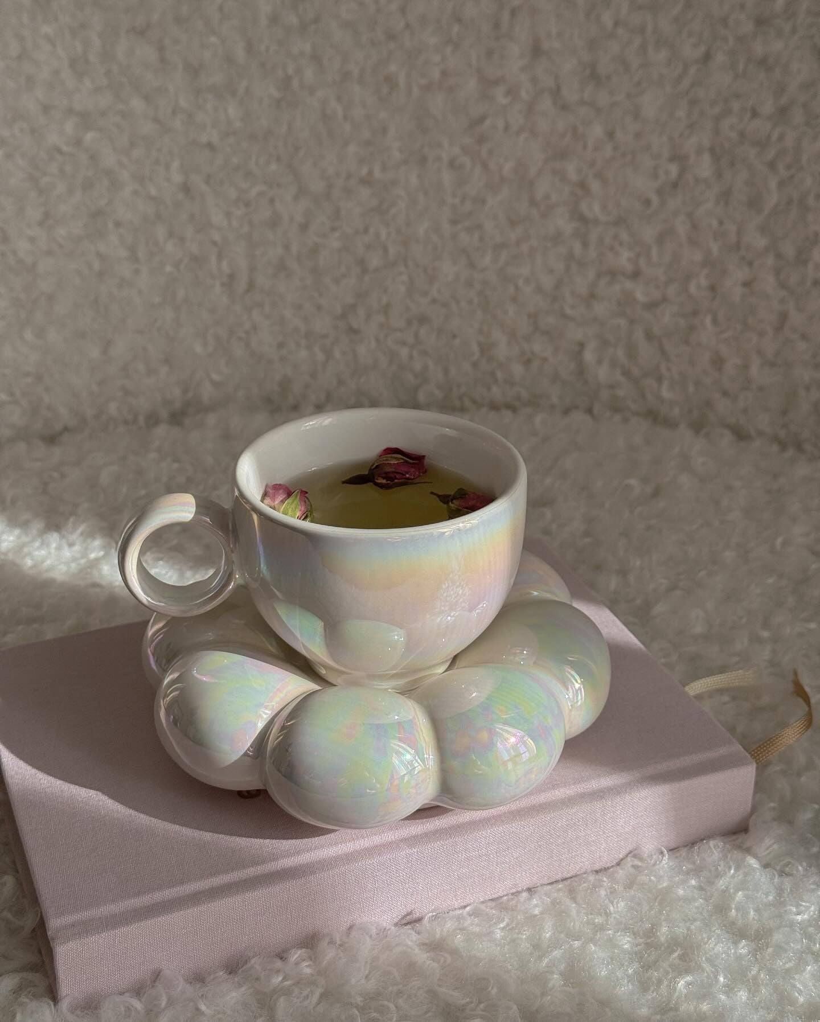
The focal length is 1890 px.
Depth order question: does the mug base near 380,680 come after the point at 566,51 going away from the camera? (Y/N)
N
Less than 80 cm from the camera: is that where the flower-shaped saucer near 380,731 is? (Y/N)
Y
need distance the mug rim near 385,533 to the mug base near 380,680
63 mm
